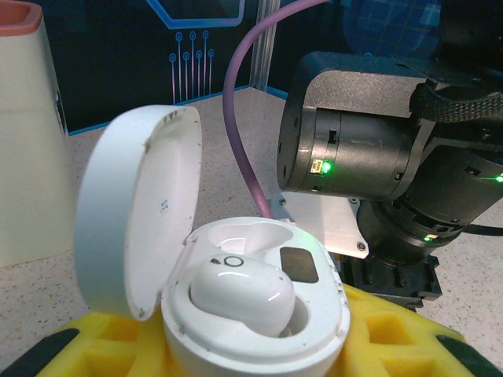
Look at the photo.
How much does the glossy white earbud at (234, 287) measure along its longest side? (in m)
0.020
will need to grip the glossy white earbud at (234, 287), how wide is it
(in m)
0.012
